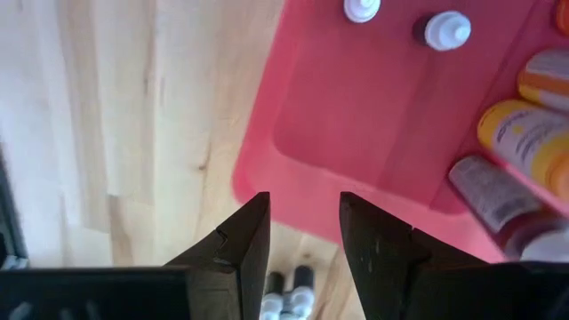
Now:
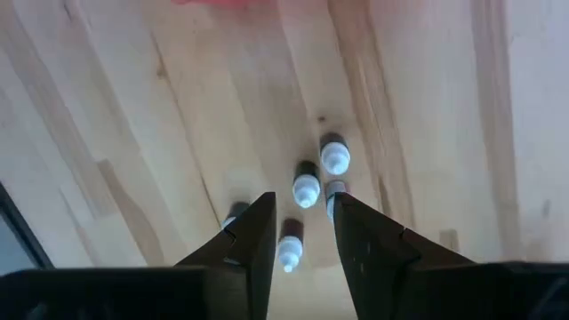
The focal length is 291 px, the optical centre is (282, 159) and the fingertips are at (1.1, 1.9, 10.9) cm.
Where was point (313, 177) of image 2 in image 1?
[279, 296]
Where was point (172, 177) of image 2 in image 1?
[169, 234]
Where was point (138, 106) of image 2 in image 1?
[169, 178]
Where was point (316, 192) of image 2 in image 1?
[276, 314]
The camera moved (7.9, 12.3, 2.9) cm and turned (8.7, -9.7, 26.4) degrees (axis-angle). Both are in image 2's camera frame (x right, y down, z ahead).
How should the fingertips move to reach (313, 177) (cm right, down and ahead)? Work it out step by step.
Match in image 1: (279, 296)
Lens distortion: small
Corrected for the turn = (279, 296) rotated by (-8.7, 9.7, -26.4) degrees = (409, 332)
Parallax in y = 332 - 177 = 155 px
Pixels from centre = 332 - 159 = 173 px
Depth = (focal length * move down - pixels from centre * move ahead) / parallax = (291 * 12.3 - 173 * 2.9) / 155 = (3579.3 - 501.7) / 155 = 3077.6 / 155 = 19.9 cm
Right of the camera = (x - centre x) * depth / focal length = (313 - 282) * 19.9 / 291 = 2.1 cm
Down from the camera = (y - centre y) * depth / focal length = (177 - 159) * 19.9 / 291 = 1.2 cm
From the fingertips = (right, down, depth) - fingertips = (2.1, 1.2, 19.9) - (1.1, 1.9, 10.9) = (1.0, -0.7, 9.0) cm
Would closing now pinch that exact spot? no
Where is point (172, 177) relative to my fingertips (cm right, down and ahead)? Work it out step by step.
Match in image 1: (169, 234)
Lens distortion: small
Corrected for the turn = (169, 234) rotated by (-8.7, 9.7, -26.4) degrees = (271, 311)
Parallax in y = 311 - 177 = 134 px
Pixels from centre = 311 - 159 = 152 px
Depth = (focal length * move down - pixels from centre * move ahead) / parallax = (291 * 12.3 - 152 * 2.9) / 134 = (3579.3 - 440.8) / 134 = 3138.5 / 134 = 23.4 cm
Right of the camera ~ -9.0 cm
Down from the camera ~ 1.5 cm
From the fingertips = (right, down, depth) - fingertips = (-9.0, 1.5, 23.4) - (1.1, 1.9, 10.9) = (-10.1, -0.4, 12.5) cm
Would closing now pinch that exact spot? no
